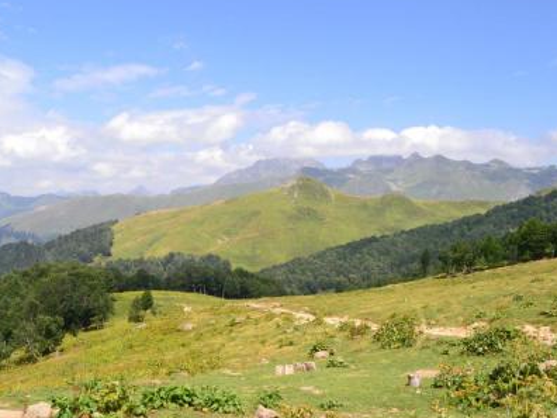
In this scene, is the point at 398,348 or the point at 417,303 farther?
the point at 417,303

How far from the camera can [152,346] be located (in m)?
54.3

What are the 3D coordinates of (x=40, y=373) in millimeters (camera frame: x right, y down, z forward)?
(-25225, 17469, 54367)

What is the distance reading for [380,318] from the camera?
48300 mm

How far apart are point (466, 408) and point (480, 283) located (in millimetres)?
41639

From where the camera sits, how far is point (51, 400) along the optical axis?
18244mm

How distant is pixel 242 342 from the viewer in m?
45.4

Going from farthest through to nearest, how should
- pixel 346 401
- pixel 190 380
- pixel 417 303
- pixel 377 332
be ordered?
pixel 417 303 > pixel 377 332 > pixel 190 380 > pixel 346 401

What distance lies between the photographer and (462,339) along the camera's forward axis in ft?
95.3

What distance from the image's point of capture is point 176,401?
18507 mm

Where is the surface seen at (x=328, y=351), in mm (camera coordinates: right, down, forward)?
(3113, 9052, 34256)

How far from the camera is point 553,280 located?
4463 cm

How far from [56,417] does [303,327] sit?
3162 cm

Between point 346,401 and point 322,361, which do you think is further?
point 322,361

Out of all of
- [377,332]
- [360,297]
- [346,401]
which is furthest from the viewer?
[360,297]

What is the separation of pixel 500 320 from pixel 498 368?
738 inches

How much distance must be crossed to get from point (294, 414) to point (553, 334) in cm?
2359

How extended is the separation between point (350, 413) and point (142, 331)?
52227mm

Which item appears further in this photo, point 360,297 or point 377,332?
point 360,297

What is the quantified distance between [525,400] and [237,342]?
3763 cm

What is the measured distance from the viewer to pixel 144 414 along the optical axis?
55.1 ft

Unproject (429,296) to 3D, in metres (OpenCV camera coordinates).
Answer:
(15.10, 8.85, 55.37)

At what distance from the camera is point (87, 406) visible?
1638 centimetres
